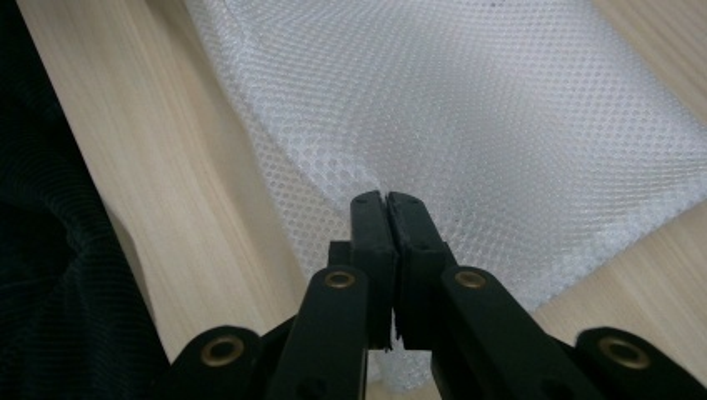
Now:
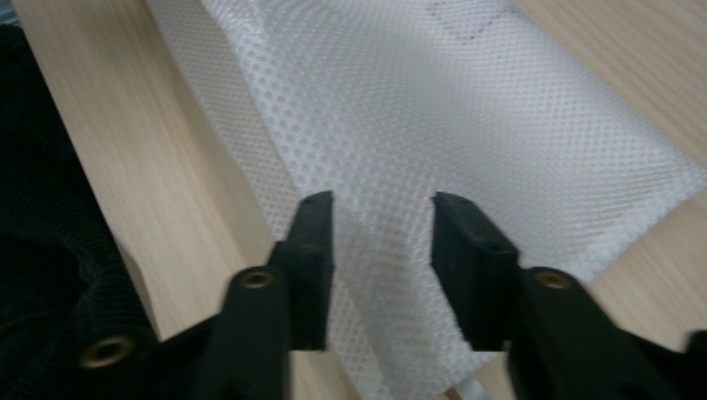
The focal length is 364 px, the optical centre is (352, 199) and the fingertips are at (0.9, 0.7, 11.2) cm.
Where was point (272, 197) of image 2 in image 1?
[278, 167]
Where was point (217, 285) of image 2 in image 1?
[214, 258]
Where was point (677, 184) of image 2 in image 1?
[703, 176]
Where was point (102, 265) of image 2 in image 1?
[90, 233]
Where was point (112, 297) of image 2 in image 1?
[101, 268]
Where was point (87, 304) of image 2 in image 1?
[74, 274]
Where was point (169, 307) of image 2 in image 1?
[162, 280]
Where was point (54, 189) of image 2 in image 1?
[38, 149]
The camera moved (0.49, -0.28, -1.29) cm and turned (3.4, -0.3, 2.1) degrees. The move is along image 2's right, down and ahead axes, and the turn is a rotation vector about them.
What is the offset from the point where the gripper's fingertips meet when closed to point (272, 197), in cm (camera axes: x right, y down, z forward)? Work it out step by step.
Match in image 1: (278, 167)
Lens distortion: small
With the camera's turn undone = (278, 167) rotated by (-3.4, 0.3, -2.1) degrees = (279, 191)
Parallax in x = 279 − 272 = 7 px, too small to triangulate
Estimated depth ≈ 18.1 cm
Right of the camera = (x − centre x) × depth / focal length = (272 − 352) × 18.1 / 364 = -4.0 cm
Down from the camera = (y − centre y) × depth / focal length = (197 − 199) × 18.1 / 364 = -0.1 cm
Offset = (right, down, depth) − fingertips = (-4.0, -0.1, 18.1) − (0.9, 0.7, 11.2) = (-4.9, -0.8, 6.9) cm
Between the fingers? no
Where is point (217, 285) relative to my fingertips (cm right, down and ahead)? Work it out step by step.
Match in image 1: (214, 258)
Lens distortion: small
With the camera's turn undone = (214, 258) rotated by (-3.4, 0.3, -2.1) degrees = (217, 285)
Parallax in x = 217 − 217 = 0 px, too small to triangulate
Estimated depth ≈ 17.6 cm
Right of the camera = (x − centre x) × depth / focal length = (217 − 352) × 17.6 / 364 = -6.5 cm
Down from the camera = (y − centre y) × depth / focal length = (285 − 199) × 17.6 / 364 = 4.2 cm
Offset = (right, down, depth) − fingertips = (-6.5, 4.2, 17.6) − (0.9, 0.7, 11.2) = (-7.4, 3.5, 6.4) cm
Between the fingers? no
